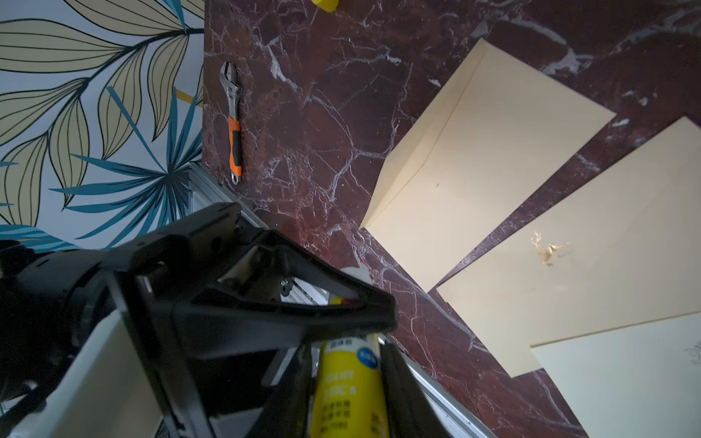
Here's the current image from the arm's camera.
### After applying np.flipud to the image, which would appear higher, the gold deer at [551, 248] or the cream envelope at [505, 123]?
the gold deer

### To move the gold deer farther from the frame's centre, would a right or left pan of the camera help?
left

